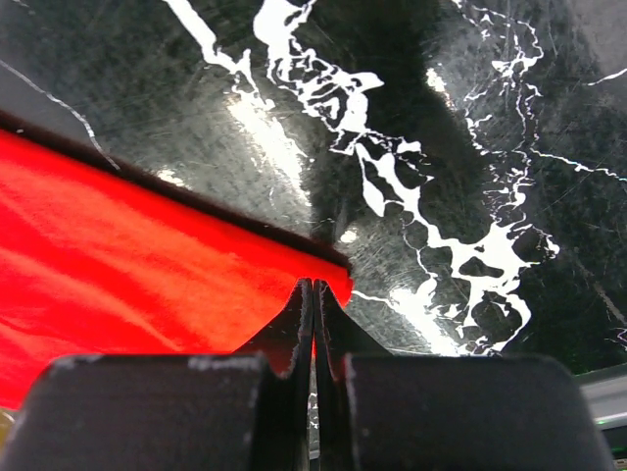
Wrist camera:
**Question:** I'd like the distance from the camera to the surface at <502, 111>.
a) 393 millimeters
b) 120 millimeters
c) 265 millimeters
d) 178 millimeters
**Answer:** b) 120 millimeters

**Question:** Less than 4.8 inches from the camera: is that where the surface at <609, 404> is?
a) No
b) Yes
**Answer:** a) No

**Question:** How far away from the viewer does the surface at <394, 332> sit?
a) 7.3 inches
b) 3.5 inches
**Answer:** a) 7.3 inches

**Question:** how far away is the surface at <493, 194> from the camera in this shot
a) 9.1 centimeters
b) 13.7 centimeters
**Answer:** b) 13.7 centimeters

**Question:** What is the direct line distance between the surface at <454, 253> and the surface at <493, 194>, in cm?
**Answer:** 2.9 centimeters

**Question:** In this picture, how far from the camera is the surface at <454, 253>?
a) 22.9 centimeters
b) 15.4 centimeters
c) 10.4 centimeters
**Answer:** b) 15.4 centimeters

